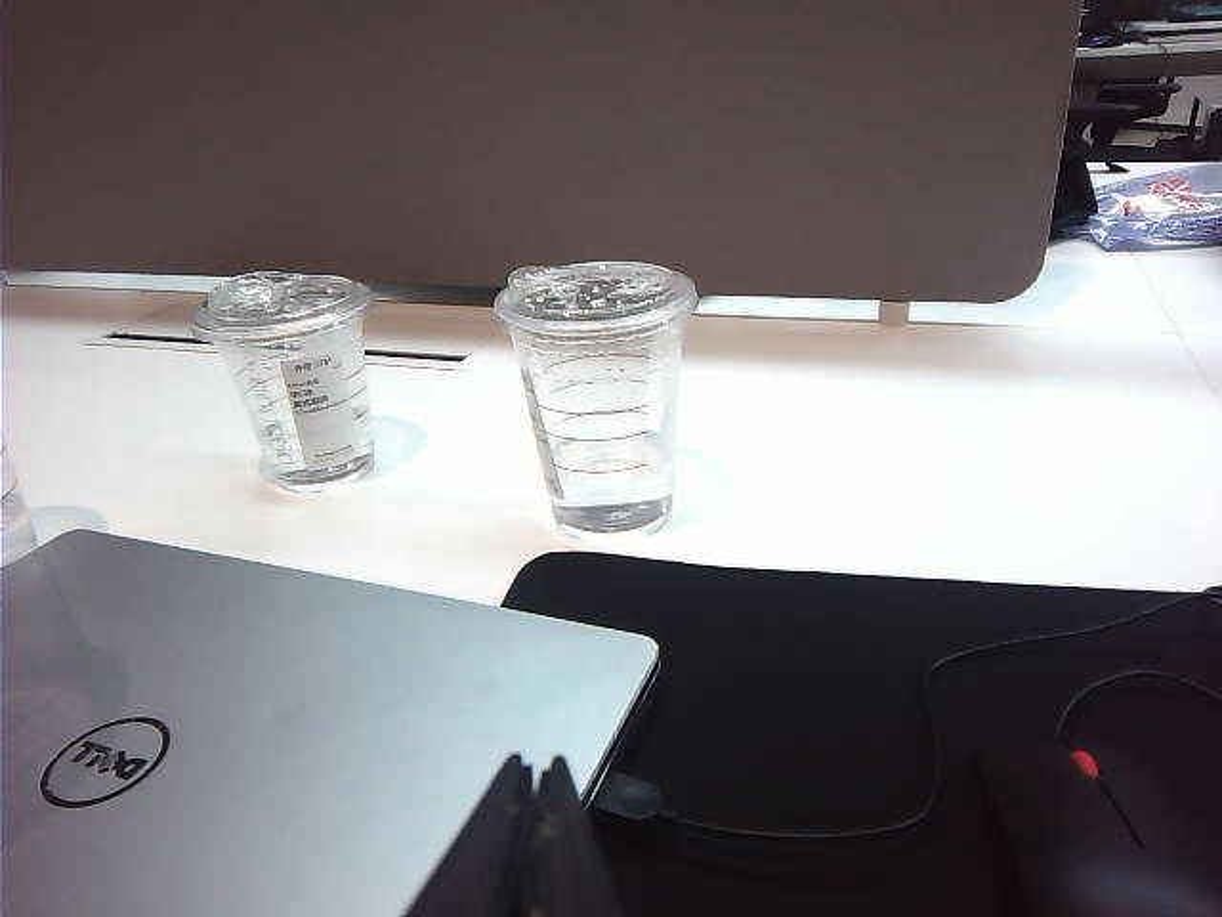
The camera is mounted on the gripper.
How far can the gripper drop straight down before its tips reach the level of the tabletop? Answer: 16.2 centimetres
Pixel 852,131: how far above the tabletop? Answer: 15.0 centimetres
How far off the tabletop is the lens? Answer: 23.8 centimetres
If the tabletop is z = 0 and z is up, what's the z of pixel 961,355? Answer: 0.0 centimetres
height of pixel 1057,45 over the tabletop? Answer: 20.0 centimetres
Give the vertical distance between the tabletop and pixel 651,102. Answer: 17.4 centimetres
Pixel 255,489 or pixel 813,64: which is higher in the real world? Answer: pixel 813,64
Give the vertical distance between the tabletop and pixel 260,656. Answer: 2.4 centimetres
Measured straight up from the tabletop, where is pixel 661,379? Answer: 8.5 centimetres
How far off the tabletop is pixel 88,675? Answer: 2.3 centimetres
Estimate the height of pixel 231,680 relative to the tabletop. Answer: 2.4 centimetres
